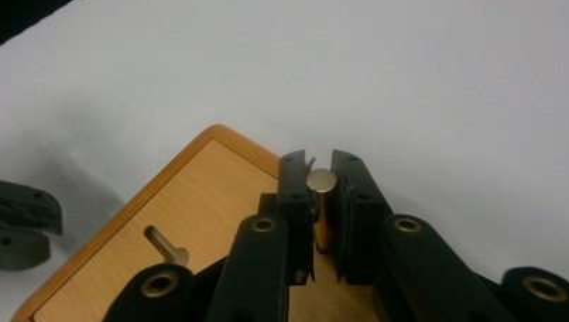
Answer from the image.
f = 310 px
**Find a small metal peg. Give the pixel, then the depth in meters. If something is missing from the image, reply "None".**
(322, 199), 0.085 metres

